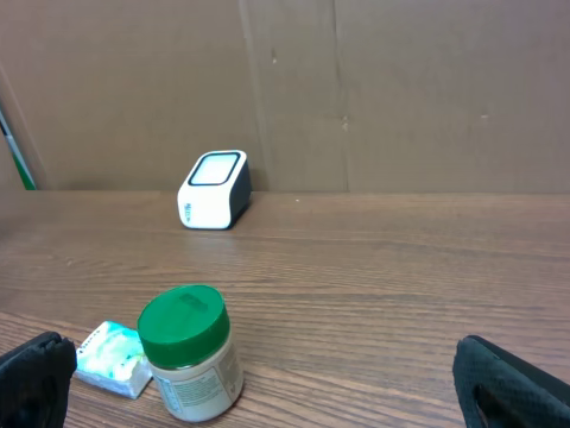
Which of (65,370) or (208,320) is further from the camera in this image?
(208,320)

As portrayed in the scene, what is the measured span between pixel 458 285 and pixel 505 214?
17.6cm

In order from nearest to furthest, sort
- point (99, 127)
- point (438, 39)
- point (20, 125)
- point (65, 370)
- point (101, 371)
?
1. point (65, 370)
2. point (101, 371)
3. point (438, 39)
4. point (99, 127)
5. point (20, 125)

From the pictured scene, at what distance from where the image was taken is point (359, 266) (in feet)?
1.476

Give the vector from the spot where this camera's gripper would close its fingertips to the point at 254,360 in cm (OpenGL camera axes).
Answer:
(-2.3, -9.6, -24.7)

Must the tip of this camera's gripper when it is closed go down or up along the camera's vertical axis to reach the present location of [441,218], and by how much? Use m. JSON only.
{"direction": "up", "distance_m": 0.029}

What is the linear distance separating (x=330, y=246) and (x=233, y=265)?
12.7cm

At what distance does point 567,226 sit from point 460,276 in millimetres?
169

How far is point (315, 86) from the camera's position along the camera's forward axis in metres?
0.593

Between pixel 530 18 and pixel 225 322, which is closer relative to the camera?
pixel 225 322

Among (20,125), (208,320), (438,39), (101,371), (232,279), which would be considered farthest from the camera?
(20,125)

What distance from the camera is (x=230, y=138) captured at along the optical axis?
689 mm

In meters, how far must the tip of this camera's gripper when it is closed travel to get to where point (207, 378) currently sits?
0.201

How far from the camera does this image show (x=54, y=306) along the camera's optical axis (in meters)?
0.460

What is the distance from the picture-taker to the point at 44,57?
766 mm

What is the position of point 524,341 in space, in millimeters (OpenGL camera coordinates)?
(197, -105, -322)

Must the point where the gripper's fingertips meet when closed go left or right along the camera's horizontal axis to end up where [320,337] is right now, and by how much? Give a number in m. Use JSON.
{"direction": "right", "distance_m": 0.036}

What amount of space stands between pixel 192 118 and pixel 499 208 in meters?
0.517

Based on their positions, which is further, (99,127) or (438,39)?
(99,127)

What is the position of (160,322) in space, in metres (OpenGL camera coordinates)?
(-0.090, -0.078, -0.274)

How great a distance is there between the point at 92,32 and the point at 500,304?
0.776 meters

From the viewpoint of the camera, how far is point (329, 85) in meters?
0.585

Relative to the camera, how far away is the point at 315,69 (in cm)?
58.2

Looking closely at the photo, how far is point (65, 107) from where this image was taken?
80.6cm

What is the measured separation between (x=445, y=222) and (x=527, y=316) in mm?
186

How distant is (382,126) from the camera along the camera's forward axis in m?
0.584

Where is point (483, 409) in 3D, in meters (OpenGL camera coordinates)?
(0.045, -0.044, -0.087)
